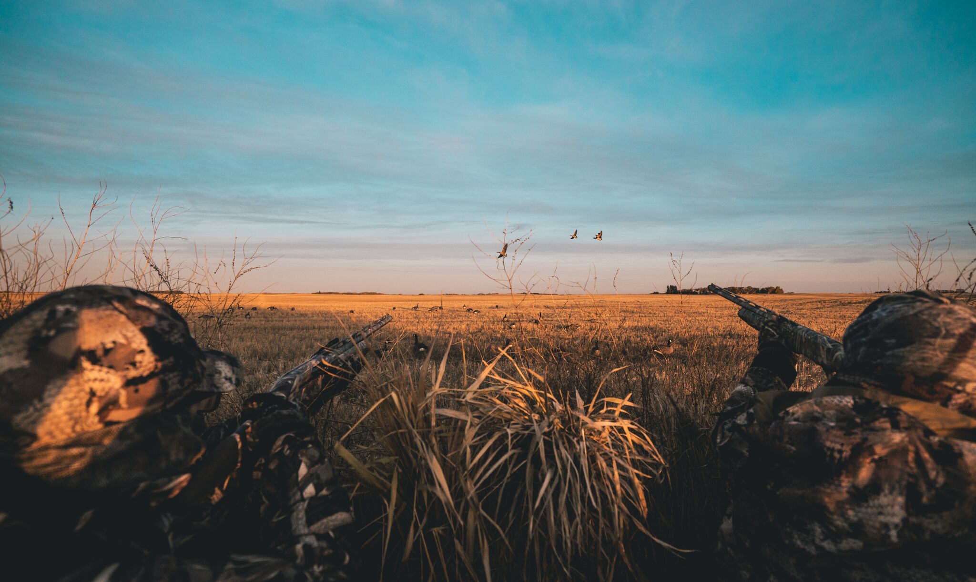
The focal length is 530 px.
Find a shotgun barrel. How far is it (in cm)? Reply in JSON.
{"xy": [788, 331], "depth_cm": 176.1}
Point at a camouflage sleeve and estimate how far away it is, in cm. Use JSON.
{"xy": [745, 398], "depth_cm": 128.0}
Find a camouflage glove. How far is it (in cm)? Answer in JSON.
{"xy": [775, 354], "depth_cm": 153.6}
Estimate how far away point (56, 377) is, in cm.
76.0
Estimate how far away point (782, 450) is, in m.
0.943
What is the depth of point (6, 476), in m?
0.744
